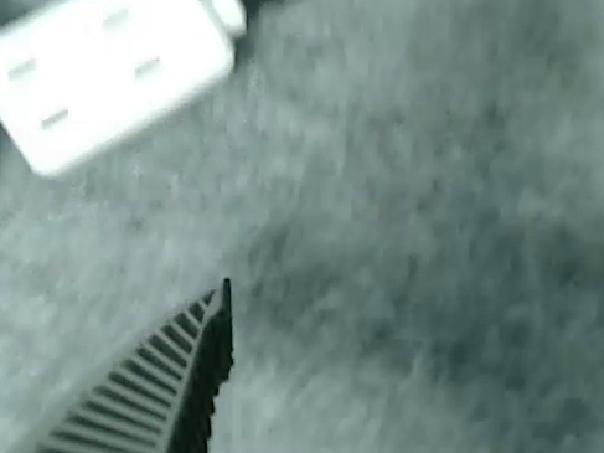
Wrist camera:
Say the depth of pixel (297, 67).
5.4 inches

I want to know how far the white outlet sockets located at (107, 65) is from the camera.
4.5 inches

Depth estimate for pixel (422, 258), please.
5.7 inches

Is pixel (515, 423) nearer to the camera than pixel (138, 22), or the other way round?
Pixel (138, 22)

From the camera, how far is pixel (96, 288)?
5.5 inches

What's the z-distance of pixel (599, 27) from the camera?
5.6 inches

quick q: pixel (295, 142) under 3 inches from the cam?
No

